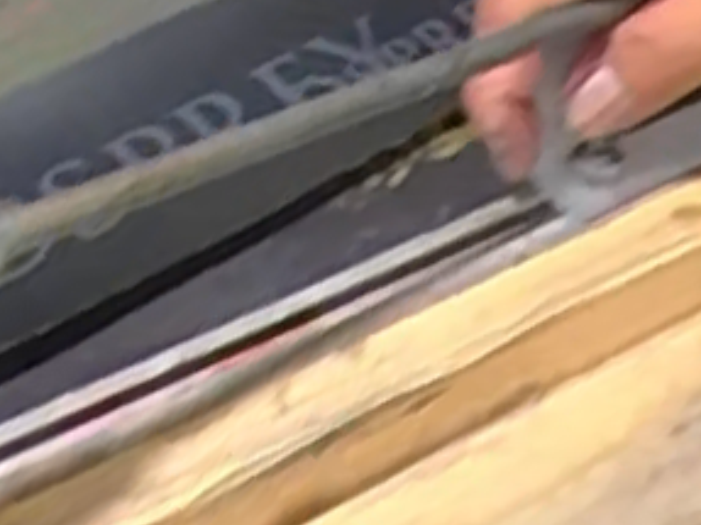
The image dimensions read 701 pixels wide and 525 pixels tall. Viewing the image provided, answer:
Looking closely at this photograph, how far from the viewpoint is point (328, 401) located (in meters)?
0.331

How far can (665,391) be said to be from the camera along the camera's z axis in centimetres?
36.1

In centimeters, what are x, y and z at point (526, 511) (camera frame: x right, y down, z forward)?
(4.0, 5.6, 34.0)

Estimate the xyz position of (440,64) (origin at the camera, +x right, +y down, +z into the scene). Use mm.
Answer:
(19, -42, 318)

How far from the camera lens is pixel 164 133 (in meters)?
0.431

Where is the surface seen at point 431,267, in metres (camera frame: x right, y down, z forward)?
(0.020, 0.001, 0.362)

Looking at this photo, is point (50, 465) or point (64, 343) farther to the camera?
point (64, 343)

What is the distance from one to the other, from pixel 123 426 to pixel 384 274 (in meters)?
0.073

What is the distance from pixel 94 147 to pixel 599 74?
0.151m

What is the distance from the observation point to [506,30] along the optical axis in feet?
1.083

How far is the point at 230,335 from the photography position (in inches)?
13.63

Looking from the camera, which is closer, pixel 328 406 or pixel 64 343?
pixel 328 406

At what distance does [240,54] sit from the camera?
1.460ft

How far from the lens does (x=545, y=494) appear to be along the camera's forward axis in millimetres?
343

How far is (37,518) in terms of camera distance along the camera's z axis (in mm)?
312

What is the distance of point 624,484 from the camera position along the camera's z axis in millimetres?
343

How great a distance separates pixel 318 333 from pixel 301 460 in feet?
0.111

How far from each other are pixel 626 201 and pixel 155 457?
0.133 m

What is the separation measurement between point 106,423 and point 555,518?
4.03 inches

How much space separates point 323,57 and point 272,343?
12.9 cm
